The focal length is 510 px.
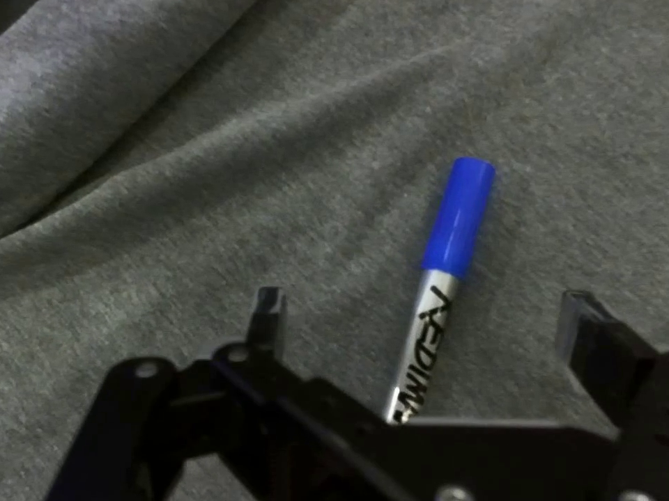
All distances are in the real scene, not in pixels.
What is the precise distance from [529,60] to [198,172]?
0.14m

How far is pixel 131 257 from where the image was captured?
20.2 centimetres

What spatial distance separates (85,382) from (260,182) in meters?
0.10

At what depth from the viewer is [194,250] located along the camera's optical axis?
20.2 cm

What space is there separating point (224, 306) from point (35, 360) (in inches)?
3.00

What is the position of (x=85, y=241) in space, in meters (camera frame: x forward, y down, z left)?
(0.197, -0.003, 0.096)

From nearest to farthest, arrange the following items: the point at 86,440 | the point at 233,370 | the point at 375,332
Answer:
the point at 86,440
the point at 233,370
the point at 375,332

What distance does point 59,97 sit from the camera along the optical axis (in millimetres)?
182

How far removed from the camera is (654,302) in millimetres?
197

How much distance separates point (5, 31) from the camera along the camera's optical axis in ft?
0.65

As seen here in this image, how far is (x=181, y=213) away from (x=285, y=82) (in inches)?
2.70

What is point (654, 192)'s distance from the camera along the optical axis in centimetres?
20.3

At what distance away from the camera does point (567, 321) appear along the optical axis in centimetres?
15.6

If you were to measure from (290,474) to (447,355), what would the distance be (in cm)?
11.1

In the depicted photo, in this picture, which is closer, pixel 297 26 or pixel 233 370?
pixel 233 370

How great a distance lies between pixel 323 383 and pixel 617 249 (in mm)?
154

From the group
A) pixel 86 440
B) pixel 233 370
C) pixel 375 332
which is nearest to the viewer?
pixel 86 440

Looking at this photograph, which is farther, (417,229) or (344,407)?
(417,229)

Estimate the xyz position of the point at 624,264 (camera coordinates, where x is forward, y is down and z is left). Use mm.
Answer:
(199, 5, -113)

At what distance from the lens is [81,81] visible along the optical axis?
18.4 cm

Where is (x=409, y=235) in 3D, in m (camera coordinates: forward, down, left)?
(0.202, -0.006, -0.029)

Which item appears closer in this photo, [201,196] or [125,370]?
[125,370]

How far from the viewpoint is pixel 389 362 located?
19.6 cm
